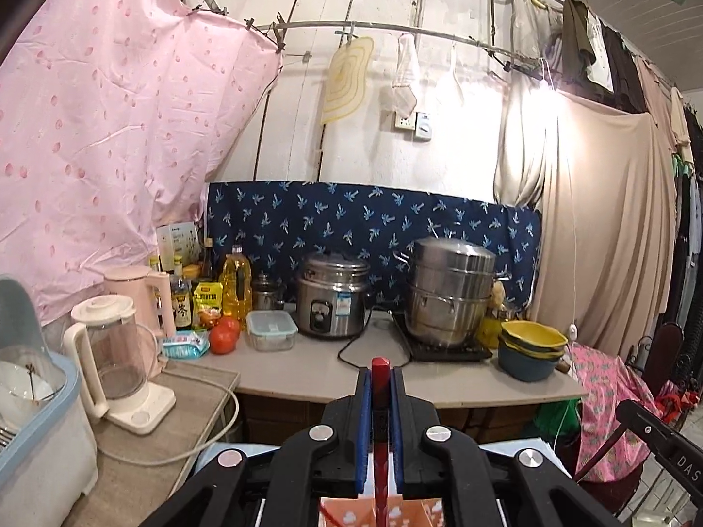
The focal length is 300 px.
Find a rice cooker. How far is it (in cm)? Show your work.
Location: (332, 281)
Edges: (297, 293), (367, 297)
Span in pixels = √((367 - 297)² + (297 - 293)²) = 70 px
Actual span ≈ 22.9 cm
Depth = focal length · actual span / span in pixels = 300 · 22.9 / 70 = 98.1 cm
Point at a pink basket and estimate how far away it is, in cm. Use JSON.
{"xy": [416, 524], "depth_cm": 30.8}
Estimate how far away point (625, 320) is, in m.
1.054
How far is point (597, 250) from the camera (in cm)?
107.3
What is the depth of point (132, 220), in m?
0.613
